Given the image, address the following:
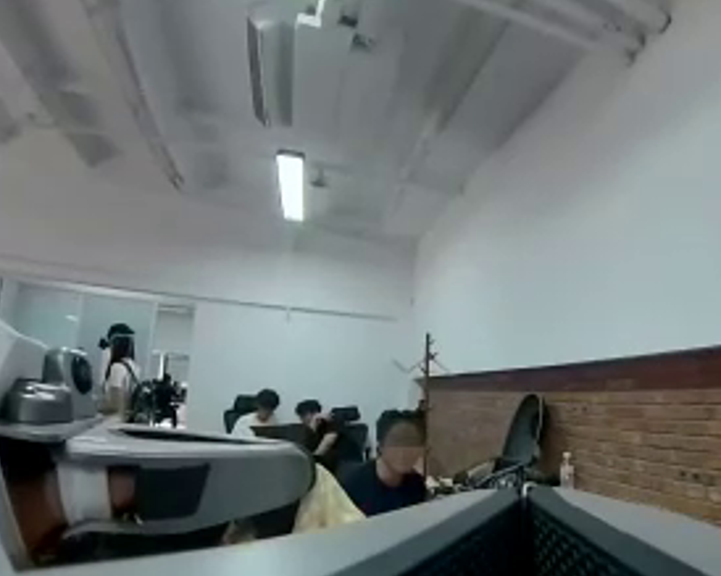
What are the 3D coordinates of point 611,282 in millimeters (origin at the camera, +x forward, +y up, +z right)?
(1407, 26, 1014)

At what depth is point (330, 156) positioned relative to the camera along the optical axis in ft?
12.032

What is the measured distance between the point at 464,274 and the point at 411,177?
3.296ft

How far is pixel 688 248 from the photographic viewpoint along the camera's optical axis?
3.299 feet

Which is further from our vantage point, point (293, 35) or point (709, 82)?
point (293, 35)

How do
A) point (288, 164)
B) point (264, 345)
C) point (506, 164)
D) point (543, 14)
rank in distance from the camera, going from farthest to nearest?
point (264, 345), point (288, 164), point (506, 164), point (543, 14)

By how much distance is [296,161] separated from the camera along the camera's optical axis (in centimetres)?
308.9

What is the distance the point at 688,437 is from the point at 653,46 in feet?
5.442

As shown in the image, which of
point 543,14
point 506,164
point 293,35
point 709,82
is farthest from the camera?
point 506,164

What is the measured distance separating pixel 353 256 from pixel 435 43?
2996 mm

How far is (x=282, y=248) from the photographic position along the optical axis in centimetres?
492.4

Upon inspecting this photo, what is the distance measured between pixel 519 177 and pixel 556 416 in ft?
5.052

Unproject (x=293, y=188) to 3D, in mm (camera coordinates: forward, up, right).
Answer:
(3491, 824, -580)

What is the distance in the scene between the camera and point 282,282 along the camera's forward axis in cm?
482.8

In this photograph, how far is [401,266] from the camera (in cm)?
495.9

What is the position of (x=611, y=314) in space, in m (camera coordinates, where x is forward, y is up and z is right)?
(1.389, -0.110, 1.003)

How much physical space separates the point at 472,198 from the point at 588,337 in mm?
2000

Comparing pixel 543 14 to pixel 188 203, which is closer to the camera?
pixel 543 14

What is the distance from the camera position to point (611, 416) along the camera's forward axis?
4.806 feet

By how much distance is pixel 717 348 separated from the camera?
2.835 feet

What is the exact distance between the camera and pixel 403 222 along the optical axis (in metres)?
4.537

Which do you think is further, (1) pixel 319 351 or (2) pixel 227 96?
(1) pixel 319 351

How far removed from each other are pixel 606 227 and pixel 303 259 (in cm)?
383.0
